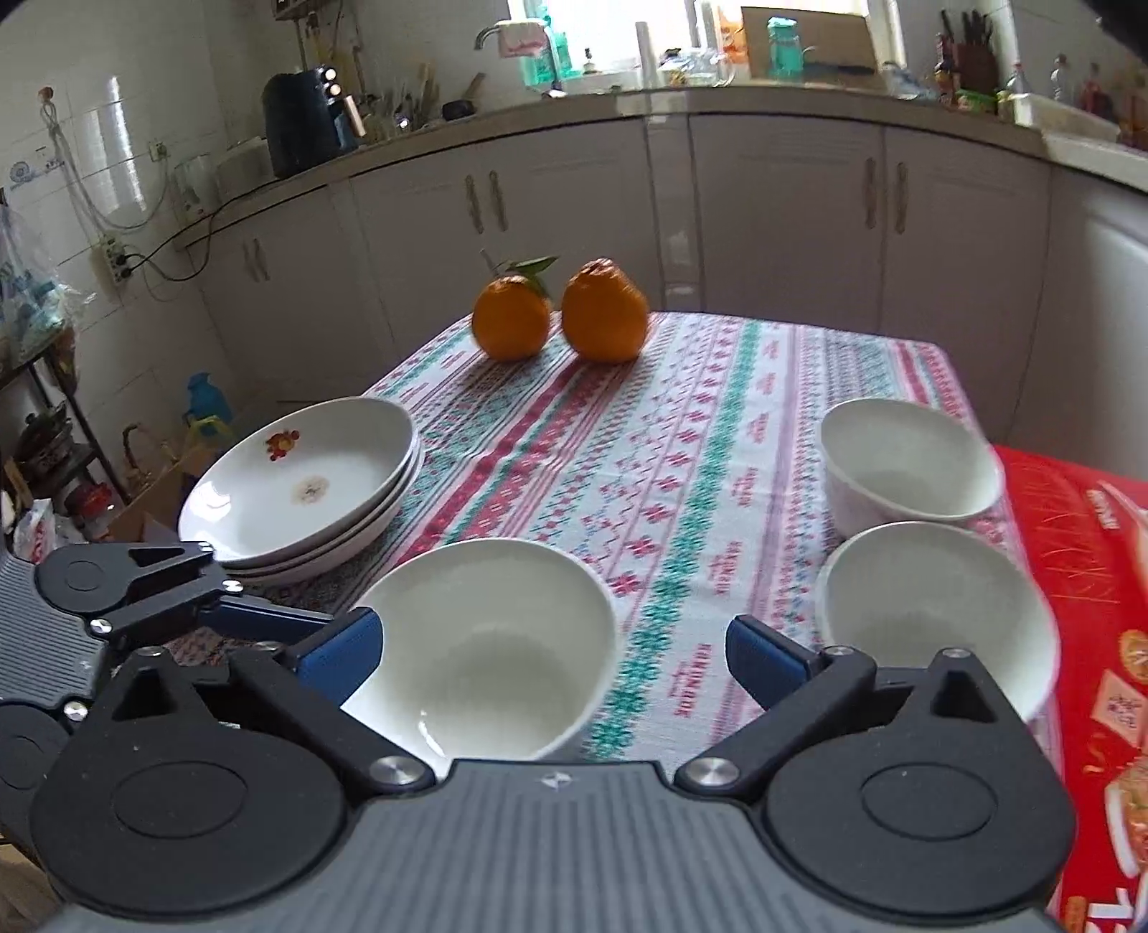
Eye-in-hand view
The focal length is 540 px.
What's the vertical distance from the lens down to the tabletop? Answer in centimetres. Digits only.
20.6

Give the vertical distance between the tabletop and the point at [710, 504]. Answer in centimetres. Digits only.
0.0

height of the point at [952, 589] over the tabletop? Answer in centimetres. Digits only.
3.3

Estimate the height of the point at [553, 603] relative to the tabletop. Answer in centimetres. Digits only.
3.6

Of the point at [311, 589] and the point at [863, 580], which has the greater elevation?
point at [863, 580]

